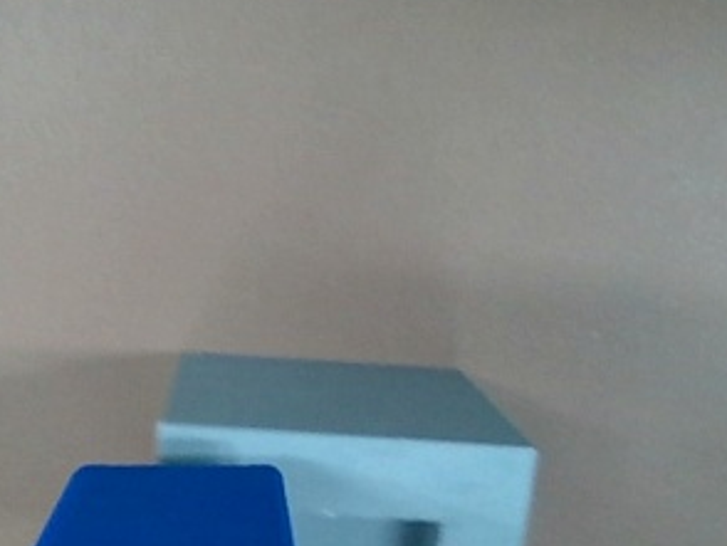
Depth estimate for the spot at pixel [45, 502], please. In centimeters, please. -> Approx. 29.5 cm
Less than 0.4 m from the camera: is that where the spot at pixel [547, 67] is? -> Yes
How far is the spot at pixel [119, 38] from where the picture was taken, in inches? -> Approx. 11.0 in
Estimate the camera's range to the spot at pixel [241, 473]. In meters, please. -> Approx. 0.200 m
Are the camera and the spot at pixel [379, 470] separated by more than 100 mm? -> Yes
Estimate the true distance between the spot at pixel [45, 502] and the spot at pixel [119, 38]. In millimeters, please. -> Approx. 148 mm
